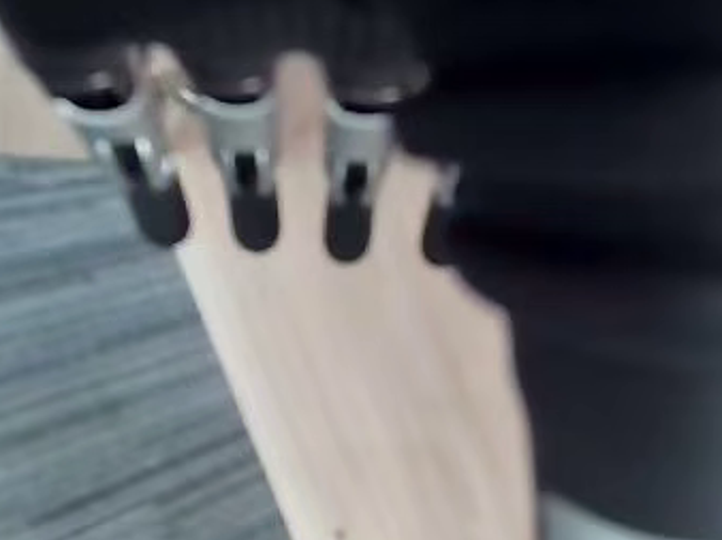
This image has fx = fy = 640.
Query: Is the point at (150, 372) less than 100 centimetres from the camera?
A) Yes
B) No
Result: A) Yes
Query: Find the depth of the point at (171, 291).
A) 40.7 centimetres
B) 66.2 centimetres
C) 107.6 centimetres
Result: B) 66.2 centimetres
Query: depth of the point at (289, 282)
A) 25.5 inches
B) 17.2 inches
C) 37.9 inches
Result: A) 25.5 inches
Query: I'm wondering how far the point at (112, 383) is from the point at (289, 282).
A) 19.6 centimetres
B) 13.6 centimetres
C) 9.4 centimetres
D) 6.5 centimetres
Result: A) 19.6 centimetres
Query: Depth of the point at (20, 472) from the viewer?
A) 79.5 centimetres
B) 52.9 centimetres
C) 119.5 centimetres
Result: B) 52.9 centimetres
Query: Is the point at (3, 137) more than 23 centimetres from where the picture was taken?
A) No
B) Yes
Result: B) Yes
